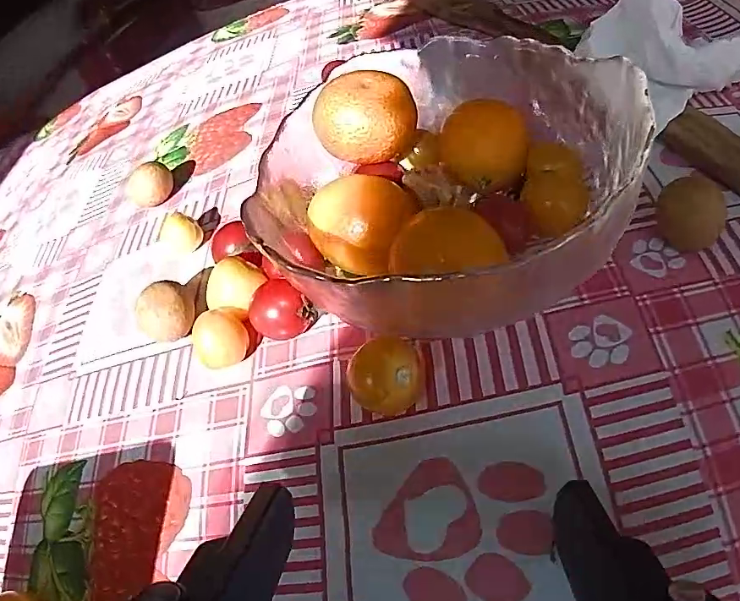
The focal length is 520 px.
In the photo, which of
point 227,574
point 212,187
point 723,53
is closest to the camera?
point 227,574

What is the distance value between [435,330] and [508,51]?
114mm

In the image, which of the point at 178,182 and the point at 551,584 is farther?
the point at 178,182

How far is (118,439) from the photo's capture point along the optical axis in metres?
0.174

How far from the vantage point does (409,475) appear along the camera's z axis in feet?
0.435

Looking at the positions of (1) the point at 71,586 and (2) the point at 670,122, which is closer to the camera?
(1) the point at 71,586

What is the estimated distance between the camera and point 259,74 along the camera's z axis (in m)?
0.347

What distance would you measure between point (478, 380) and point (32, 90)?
296.0 centimetres

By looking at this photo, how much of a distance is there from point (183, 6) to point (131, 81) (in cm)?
301.8

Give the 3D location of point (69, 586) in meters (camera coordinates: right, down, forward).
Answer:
(-0.109, 0.095, 0.141)

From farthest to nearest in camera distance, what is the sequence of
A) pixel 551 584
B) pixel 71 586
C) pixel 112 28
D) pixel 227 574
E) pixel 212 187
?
pixel 112 28, pixel 212 187, pixel 71 586, pixel 551 584, pixel 227 574

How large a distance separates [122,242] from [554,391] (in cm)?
23.1

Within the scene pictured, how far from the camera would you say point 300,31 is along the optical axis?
38.4 centimetres

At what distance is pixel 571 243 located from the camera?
11.0 centimetres

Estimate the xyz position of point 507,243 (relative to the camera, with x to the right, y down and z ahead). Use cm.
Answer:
(4.0, -1.7, 14.9)

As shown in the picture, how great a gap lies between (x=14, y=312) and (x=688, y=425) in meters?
0.334

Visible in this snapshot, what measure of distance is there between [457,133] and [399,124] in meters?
0.020

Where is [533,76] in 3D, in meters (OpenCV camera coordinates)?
(0.059, -0.086, 0.177)

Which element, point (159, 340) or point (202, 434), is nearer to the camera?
point (202, 434)

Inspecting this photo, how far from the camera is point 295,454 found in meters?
0.147

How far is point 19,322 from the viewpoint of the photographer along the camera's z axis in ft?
0.834

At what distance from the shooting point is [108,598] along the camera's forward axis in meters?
0.134

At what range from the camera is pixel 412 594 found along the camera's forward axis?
11.2cm
